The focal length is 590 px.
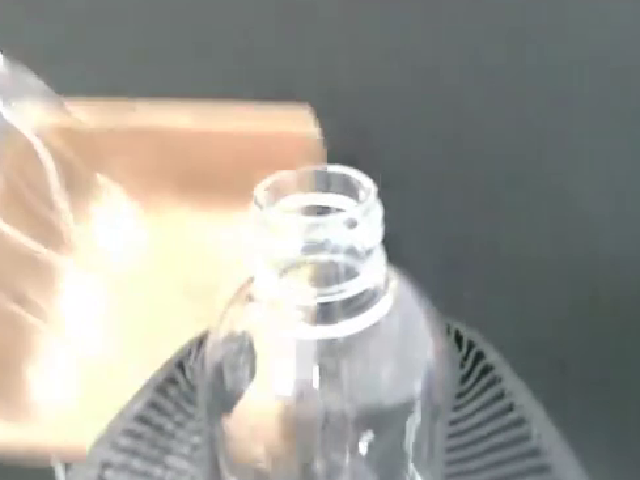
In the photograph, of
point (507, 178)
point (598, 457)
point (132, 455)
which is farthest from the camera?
point (507, 178)

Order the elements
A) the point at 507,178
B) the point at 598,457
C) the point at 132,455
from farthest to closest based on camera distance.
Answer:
the point at 507,178, the point at 598,457, the point at 132,455

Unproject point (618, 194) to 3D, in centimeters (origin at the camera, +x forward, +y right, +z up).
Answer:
(27.9, 14.3, 2.2)

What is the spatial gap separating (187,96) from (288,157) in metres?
0.09

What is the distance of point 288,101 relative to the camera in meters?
0.33

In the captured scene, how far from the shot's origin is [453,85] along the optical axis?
320 millimetres

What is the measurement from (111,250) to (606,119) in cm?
25.8

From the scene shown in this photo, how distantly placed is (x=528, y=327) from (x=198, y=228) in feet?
0.54

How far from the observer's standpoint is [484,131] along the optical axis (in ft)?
1.00

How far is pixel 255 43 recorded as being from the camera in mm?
352

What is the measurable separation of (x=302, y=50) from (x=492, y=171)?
0.435ft

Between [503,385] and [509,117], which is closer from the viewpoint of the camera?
[503,385]

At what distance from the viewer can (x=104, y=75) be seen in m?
0.36

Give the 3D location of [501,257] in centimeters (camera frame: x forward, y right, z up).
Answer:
(27.3, 8.5, -0.8)

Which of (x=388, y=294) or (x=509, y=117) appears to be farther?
(x=509, y=117)

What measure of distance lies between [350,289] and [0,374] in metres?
0.23

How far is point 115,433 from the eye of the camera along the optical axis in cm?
9.6

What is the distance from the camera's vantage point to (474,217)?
0.28 meters

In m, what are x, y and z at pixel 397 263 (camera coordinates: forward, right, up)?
(0.277, 0.036, -0.011)

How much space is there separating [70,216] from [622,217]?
0.27 metres

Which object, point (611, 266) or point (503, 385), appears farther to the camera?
point (611, 266)

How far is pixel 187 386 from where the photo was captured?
0.11 metres

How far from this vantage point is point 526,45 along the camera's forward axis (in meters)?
0.33
